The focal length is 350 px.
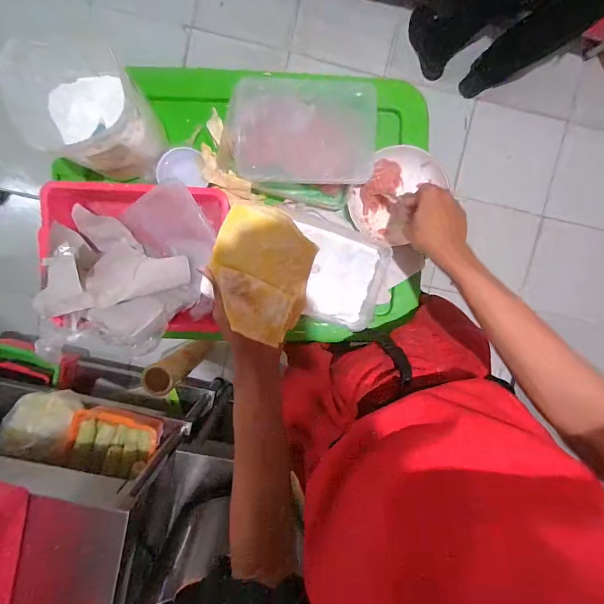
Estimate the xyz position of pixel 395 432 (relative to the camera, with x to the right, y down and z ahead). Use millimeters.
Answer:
(92, 128, 338)

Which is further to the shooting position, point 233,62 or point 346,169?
point 233,62

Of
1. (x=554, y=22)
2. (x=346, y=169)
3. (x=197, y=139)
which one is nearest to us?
(x=346, y=169)

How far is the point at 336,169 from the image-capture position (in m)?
0.588

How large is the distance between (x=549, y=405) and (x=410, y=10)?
1601 millimetres

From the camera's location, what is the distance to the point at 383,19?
1399mm

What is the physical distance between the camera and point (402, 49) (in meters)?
1.457

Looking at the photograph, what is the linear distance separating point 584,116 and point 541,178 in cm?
35.4

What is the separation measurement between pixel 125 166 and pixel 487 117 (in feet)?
5.376

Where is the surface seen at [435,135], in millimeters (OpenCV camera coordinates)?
(646, -800, 1631)

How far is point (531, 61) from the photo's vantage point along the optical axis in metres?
1.379

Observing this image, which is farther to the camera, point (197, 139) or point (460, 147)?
point (460, 147)

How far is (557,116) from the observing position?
1478 mm

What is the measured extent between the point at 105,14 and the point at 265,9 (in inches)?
24.72

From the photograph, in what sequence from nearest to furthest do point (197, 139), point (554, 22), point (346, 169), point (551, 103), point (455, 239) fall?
point (455, 239) < point (346, 169) < point (197, 139) < point (554, 22) < point (551, 103)

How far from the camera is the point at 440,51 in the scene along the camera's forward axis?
55.21 inches

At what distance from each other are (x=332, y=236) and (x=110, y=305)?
389 mm

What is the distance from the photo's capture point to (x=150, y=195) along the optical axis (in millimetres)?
558

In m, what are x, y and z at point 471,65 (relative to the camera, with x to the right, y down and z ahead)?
(0.716, -0.998, 1.417)

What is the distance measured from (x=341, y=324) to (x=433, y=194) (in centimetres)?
28.6

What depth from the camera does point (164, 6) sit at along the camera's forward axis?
135.7 cm

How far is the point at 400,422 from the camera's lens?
34.8 centimetres
